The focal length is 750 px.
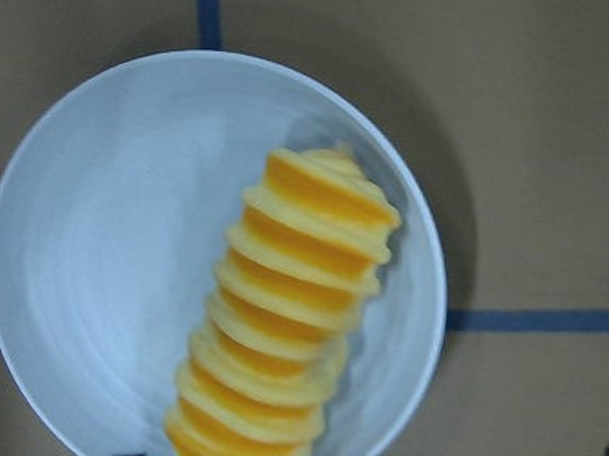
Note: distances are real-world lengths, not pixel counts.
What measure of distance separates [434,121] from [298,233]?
78 mm

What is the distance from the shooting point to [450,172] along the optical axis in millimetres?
322

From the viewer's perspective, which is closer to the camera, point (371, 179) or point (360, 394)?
point (371, 179)

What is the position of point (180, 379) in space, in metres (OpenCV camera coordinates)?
(-0.054, 0.066, 0.328)

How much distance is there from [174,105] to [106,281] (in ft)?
0.308

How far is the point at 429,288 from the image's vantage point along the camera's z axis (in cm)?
32.1

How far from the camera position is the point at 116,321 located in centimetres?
36.7

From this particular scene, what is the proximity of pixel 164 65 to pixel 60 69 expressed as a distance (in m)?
0.067

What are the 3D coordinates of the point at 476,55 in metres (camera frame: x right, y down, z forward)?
(0.072, -0.072, 0.310)

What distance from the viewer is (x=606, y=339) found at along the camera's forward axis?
1.062 feet

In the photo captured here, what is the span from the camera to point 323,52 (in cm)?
32.3

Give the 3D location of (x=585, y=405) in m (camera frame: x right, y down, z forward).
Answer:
(0.124, 0.078, 0.332)

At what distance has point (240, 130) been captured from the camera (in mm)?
332

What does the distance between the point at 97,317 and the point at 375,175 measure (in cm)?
15.4

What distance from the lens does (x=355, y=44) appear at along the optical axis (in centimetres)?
31.9

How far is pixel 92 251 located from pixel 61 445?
0.108 m

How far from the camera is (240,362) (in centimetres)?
31.3

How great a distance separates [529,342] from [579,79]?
0.116 m

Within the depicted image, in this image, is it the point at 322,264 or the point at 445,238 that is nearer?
the point at 322,264

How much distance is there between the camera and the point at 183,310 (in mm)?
358

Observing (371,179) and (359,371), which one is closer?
(371,179)
